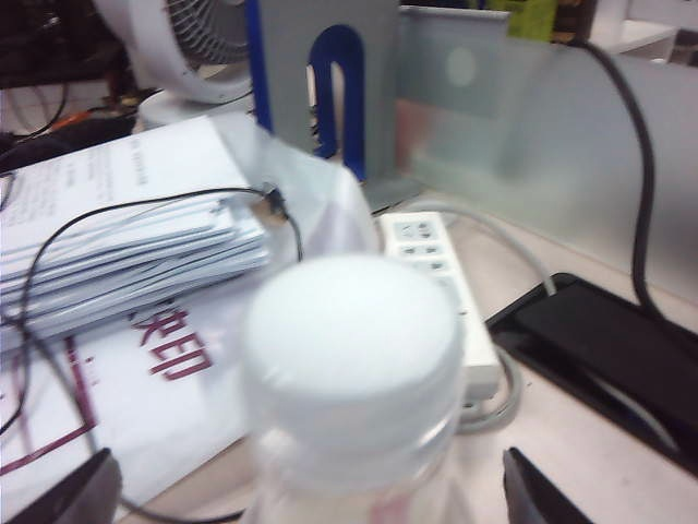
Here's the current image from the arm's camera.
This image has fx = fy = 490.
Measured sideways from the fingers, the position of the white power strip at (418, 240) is 5.4 centimetres right.
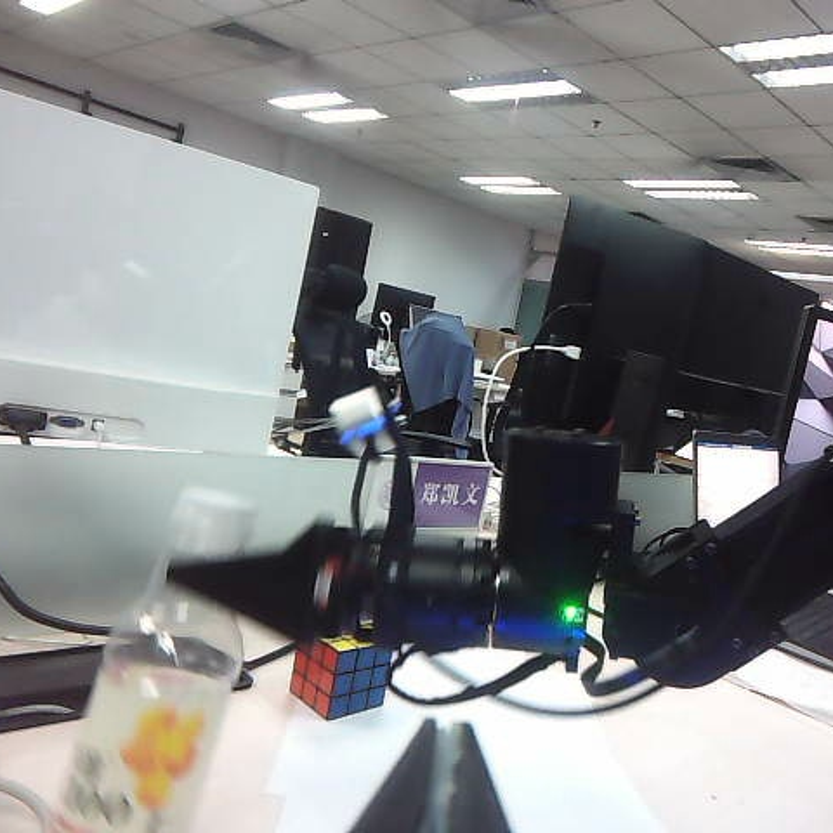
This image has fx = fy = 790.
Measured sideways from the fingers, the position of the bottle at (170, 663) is 15.7 centimetres left.
